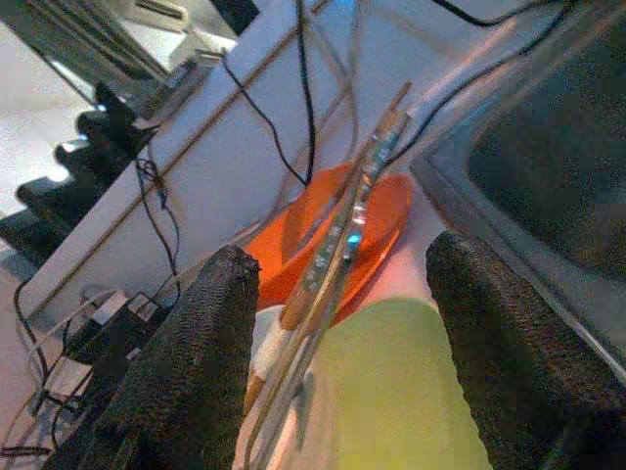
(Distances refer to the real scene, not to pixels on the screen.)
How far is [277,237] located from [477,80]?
0.953 ft

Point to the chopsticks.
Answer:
(342, 235)

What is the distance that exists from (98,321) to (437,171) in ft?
1.55

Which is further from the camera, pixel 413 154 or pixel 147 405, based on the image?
pixel 413 154

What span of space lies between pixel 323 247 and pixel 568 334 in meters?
0.10

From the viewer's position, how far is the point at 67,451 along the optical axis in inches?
14.30

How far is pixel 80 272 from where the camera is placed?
0.61 meters

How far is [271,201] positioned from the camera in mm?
517

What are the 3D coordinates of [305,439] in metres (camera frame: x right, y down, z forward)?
(-0.004, 0.082, 0.161)

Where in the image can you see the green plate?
[411,393]

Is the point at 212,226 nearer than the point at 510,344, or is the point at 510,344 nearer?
the point at 510,344

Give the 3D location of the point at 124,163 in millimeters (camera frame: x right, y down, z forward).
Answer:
(-277, -110, 571)

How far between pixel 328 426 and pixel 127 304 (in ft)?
1.49

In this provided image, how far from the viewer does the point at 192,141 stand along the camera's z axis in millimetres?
503

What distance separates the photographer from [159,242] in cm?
57.2

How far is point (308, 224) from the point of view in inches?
16.82

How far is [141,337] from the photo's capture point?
1.726 ft

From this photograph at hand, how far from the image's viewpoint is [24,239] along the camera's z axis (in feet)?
2.04

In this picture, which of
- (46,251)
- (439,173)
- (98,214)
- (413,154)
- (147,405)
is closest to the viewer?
(147,405)
